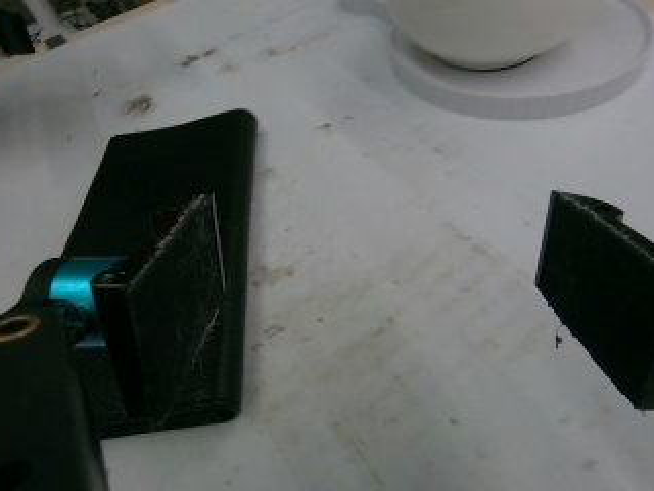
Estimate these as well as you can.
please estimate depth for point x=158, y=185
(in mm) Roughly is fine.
About 250 millimetres.
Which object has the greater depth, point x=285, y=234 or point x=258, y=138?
Point x=258, y=138.
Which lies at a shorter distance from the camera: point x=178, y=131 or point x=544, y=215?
Point x=544, y=215.
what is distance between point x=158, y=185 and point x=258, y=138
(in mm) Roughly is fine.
About 72 millimetres.
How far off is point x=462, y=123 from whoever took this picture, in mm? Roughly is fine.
About 262 millimetres.
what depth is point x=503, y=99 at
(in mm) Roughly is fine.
About 252 millimetres.
